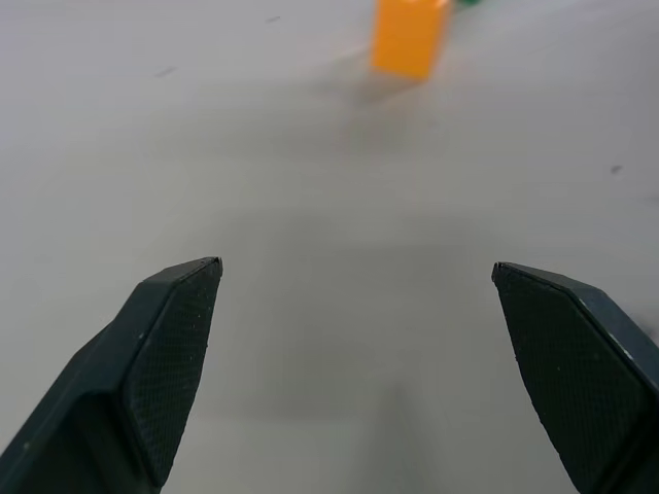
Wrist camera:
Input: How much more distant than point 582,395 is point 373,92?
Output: Approximately 13.2 centimeters.
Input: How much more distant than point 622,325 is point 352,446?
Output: Approximately 3.4 centimeters.
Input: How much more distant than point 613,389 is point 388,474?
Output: Approximately 3.5 centimeters.
